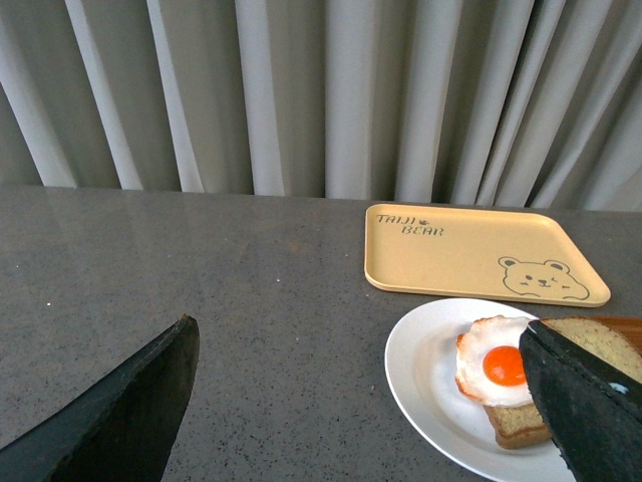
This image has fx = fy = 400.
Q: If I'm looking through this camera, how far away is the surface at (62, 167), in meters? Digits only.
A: 0.722
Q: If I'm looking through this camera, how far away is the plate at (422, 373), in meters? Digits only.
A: 0.382
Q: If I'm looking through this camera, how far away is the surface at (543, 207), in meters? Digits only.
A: 0.717
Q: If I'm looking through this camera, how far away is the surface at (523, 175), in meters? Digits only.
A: 0.672
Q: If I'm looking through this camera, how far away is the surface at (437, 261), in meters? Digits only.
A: 0.559
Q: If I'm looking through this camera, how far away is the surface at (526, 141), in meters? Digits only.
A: 0.640
